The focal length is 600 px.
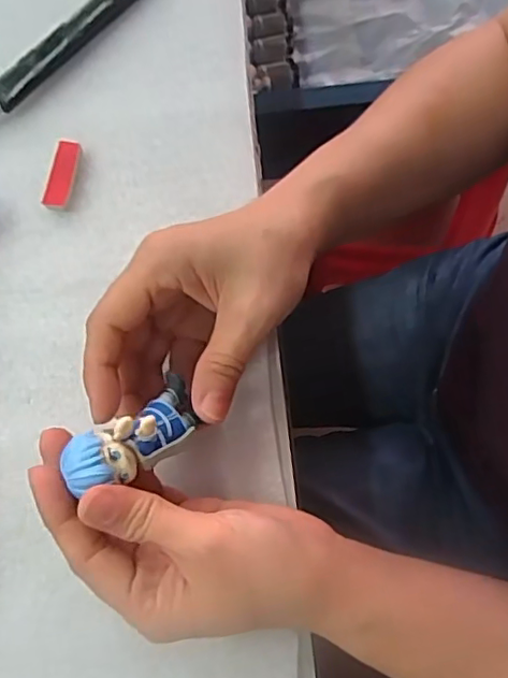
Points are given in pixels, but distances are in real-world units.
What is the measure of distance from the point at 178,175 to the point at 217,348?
12.4 centimetres

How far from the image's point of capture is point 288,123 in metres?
0.529

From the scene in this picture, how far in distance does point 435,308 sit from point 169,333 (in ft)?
0.927

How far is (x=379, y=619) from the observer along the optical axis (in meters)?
0.234

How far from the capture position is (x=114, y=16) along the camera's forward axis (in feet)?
1.213

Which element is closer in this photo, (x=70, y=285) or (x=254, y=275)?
(x=254, y=275)

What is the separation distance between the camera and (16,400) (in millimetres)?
314

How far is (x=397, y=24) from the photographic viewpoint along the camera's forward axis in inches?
24.01

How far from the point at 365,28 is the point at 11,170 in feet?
1.372

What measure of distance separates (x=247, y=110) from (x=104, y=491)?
22.2 centimetres

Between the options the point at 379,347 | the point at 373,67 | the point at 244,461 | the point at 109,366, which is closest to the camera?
the point at 109,366

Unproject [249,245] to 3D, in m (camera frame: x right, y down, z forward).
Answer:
(0.000, -0.039, 0.265)

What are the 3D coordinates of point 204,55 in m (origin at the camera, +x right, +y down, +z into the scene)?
(-0.025, -0.158, 0.361)

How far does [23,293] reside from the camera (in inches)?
13.01

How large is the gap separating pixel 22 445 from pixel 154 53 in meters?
0.227

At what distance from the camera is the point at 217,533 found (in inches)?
9.08

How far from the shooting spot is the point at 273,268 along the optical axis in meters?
0.263

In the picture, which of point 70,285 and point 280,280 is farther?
point 70,285

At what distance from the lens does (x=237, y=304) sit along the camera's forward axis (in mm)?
263

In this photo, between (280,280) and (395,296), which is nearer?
(280,280)

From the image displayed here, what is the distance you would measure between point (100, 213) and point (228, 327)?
119 mm

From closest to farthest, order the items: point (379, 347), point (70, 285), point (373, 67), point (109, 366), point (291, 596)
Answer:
1. point (291, 596)
2. point (109, 366)
3. point (70, 285)
4. point (379, 347)
5. point (373, 67)

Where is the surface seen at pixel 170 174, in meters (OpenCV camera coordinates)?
(-0.043, -0.088, 0.346)
